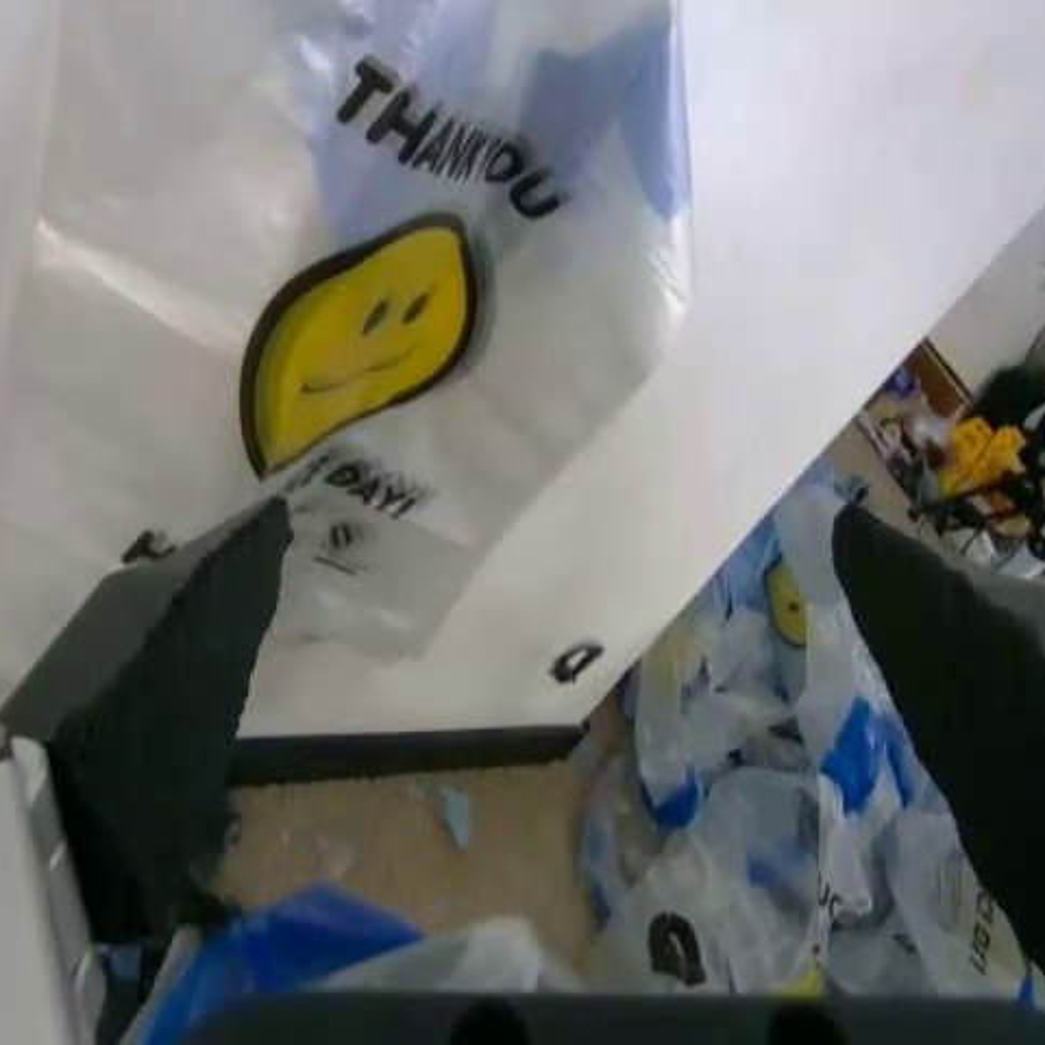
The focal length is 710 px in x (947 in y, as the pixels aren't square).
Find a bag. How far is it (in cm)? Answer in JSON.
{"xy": [360, 260], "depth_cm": 26.7}
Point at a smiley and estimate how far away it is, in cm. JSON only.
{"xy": [369, 325], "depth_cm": 30.2}
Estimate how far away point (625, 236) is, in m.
0.343
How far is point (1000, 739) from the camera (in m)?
0.088
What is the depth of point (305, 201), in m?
0.253
